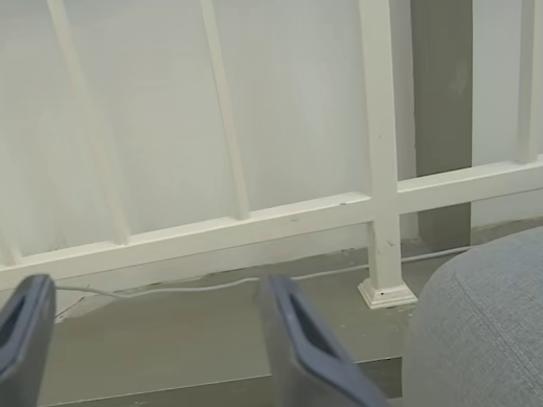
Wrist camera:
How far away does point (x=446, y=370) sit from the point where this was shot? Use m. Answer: ~0.426 meters
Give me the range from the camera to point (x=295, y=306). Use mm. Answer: ~102 millimeters
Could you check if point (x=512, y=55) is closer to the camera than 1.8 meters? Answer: yes
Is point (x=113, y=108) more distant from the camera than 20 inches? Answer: yes
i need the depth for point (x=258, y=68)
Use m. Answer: ~0.968 meters
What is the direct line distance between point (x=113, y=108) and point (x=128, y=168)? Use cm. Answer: ~12.1 centimeters
